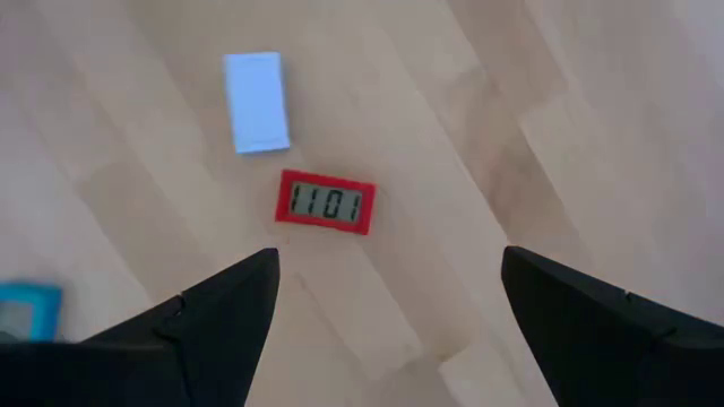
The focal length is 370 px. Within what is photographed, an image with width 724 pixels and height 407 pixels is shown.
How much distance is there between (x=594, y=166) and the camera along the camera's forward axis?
0.267 metres

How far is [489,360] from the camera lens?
0.271 metres

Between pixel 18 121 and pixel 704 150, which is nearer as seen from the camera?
pixel 18 121

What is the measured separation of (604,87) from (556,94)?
37 millimetres

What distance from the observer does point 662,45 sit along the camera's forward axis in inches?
10.39

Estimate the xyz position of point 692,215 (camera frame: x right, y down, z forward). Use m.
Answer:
(0.251, 0.010, 0.274)

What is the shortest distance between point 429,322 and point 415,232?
0.220 ft

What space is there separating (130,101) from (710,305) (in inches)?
17.65

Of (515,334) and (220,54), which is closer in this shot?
(220,54)

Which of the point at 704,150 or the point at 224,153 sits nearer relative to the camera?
the point at 224,153

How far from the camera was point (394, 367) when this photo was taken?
266mm

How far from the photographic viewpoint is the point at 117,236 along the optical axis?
24.7 centimetres

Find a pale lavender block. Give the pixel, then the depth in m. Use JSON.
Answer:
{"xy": [255, 101], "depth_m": 0.234}

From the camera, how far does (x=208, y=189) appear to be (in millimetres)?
249

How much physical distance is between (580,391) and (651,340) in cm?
2.4

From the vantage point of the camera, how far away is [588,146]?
0.265 meters

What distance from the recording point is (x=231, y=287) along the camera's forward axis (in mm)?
78

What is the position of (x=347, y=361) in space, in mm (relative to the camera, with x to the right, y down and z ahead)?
(-9, 115, 264)
